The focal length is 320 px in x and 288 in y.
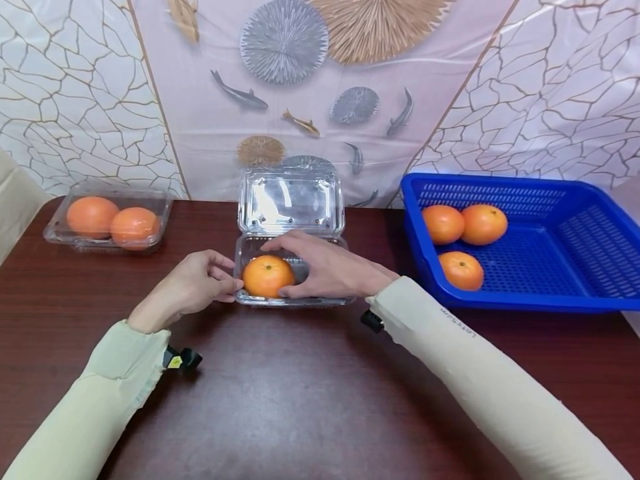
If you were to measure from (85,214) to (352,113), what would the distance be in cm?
45.0

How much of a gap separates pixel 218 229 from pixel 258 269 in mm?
195

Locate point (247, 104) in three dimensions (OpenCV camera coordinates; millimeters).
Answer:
(-99, -207, 433)

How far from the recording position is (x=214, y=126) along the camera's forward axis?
1.515 ft

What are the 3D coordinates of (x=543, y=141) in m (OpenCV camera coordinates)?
(0.334, -0.165, 0.538)

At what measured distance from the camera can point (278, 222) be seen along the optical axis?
1.782 ft

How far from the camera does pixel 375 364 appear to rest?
1.517 ft

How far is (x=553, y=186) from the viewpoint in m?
0.624

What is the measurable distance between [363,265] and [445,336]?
115mm

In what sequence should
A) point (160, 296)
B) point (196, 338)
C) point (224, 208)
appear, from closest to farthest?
1. point (160, 296)
2. point (196, 338)
3. point (224, 208)

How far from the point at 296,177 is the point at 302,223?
9.3cm

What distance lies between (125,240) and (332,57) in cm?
40.3

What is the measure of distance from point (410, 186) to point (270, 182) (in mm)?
236

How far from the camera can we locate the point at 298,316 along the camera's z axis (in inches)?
19.08

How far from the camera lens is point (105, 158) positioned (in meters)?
0.482

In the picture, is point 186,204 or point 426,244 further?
point 186,204

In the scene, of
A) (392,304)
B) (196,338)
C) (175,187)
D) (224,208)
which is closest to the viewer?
(392,304)

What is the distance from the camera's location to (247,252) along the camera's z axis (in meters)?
0.515

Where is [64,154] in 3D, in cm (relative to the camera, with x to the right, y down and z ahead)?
(-41.3, -15.5, 47.0)

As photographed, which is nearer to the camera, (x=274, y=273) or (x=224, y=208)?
(x=274, y=273)

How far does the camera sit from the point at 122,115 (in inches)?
16.49

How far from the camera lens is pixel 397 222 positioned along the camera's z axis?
65.5cm

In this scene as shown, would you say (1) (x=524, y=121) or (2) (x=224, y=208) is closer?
(1) (x=524, y=121)
